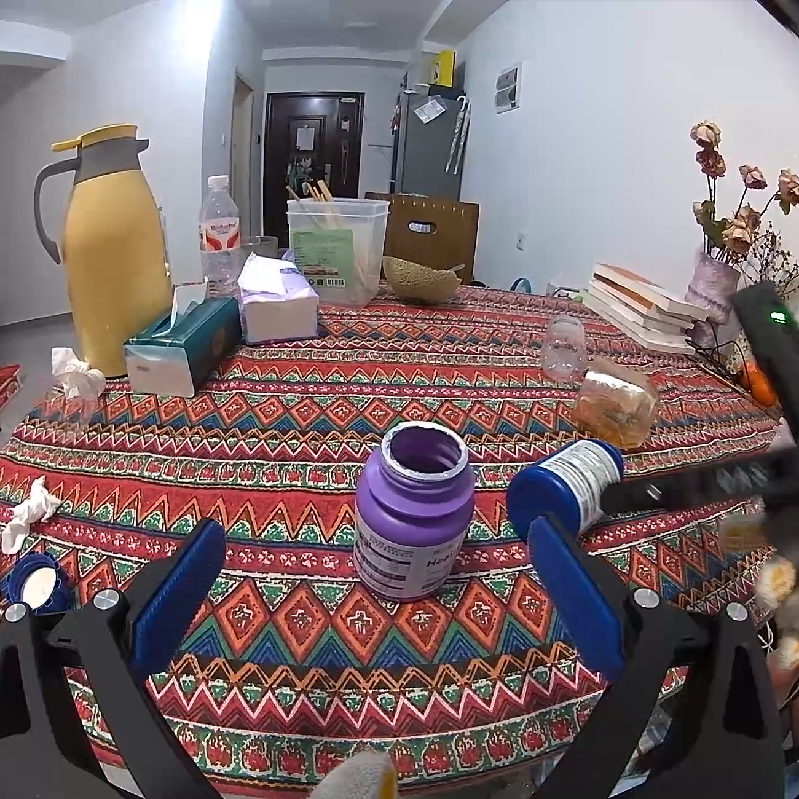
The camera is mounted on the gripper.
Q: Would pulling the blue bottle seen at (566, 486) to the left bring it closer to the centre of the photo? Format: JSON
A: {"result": "yes"}
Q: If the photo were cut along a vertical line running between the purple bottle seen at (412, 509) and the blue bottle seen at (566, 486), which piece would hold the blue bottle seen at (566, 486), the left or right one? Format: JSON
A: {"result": "right"}
